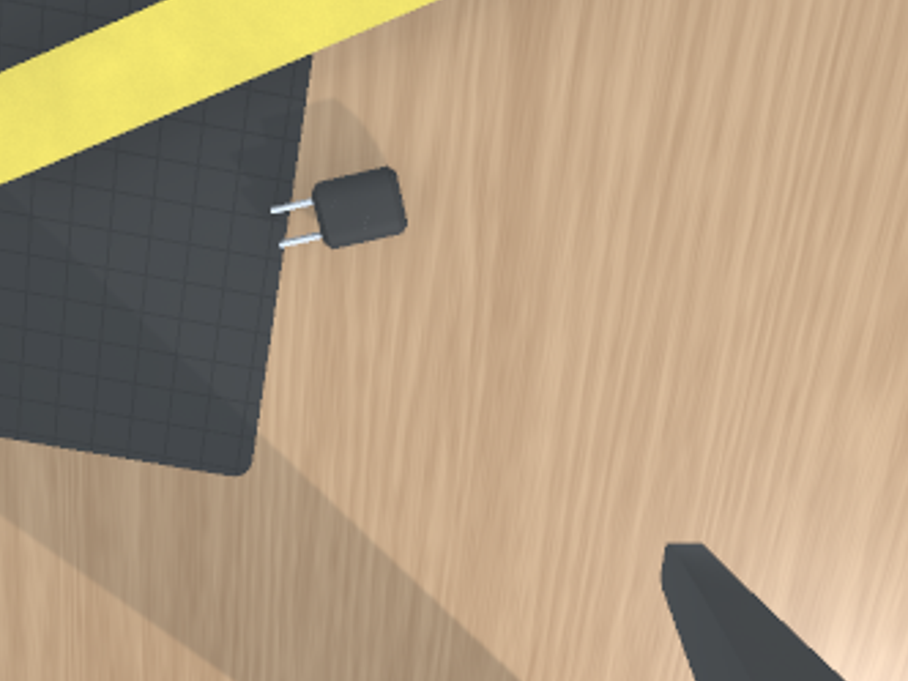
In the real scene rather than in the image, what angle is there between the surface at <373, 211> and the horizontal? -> about 1°
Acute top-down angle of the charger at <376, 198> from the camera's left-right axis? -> about 12°
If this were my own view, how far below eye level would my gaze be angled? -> about 72°
